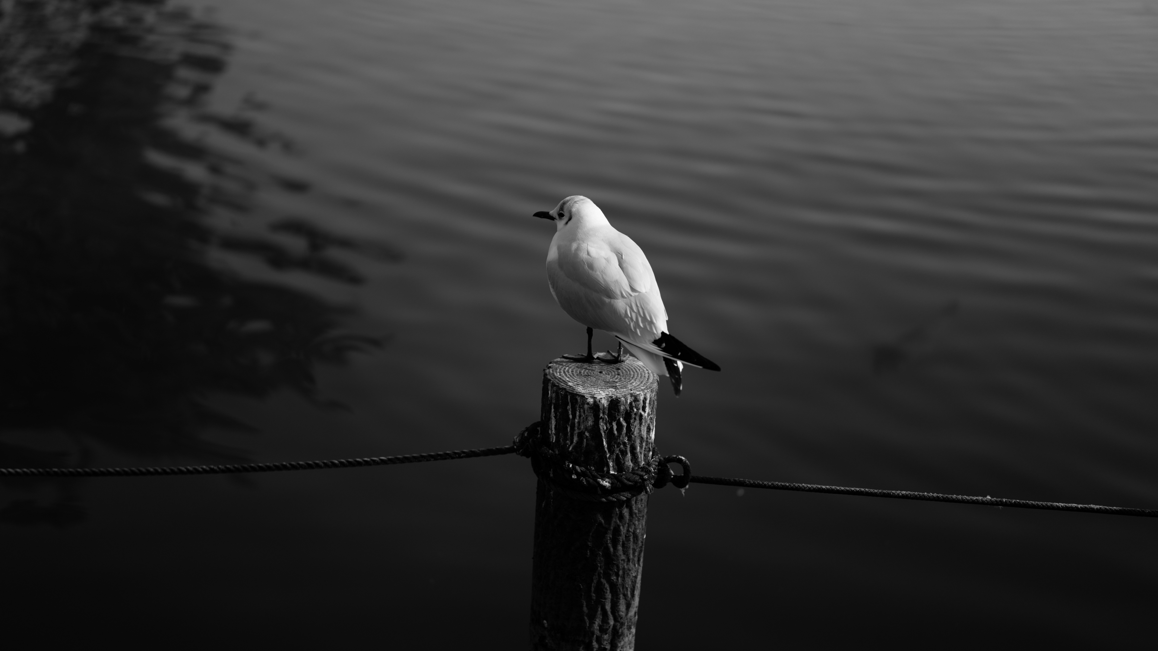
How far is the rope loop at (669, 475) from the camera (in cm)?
270.1
